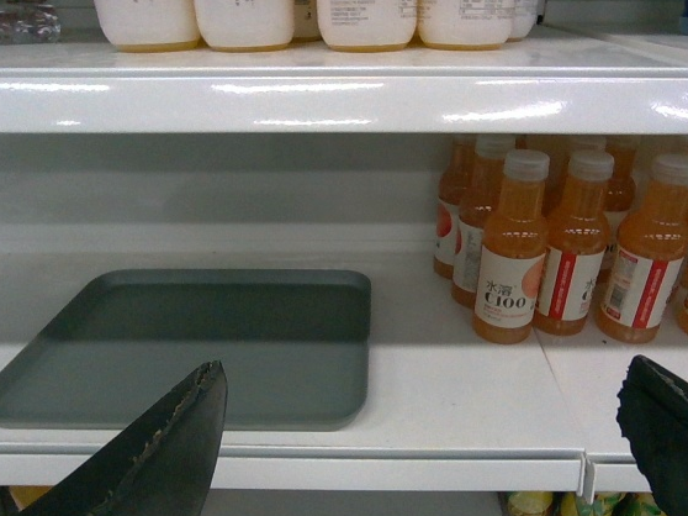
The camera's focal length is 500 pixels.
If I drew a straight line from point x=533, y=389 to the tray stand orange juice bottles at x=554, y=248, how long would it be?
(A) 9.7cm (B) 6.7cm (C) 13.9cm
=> C
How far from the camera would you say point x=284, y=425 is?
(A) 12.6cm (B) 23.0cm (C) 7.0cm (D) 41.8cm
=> D
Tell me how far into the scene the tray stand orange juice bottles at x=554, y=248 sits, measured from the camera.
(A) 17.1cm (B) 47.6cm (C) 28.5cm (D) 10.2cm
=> B
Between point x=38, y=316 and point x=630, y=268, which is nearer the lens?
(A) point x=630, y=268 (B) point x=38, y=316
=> A
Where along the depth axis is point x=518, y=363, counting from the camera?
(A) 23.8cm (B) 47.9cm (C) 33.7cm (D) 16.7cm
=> B
